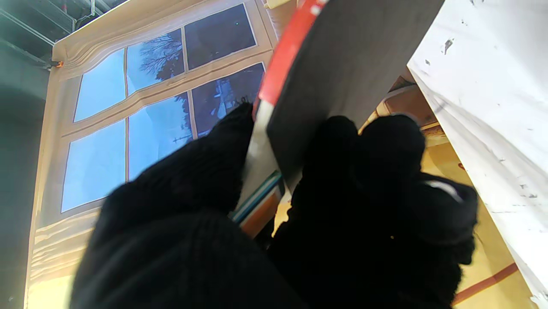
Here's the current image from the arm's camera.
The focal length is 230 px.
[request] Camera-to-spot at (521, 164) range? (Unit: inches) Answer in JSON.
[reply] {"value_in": 9.7}
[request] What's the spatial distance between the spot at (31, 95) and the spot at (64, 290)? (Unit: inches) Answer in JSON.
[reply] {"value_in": 104.9}
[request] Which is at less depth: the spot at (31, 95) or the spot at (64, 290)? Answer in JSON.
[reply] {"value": "spot at (64, 290)"}
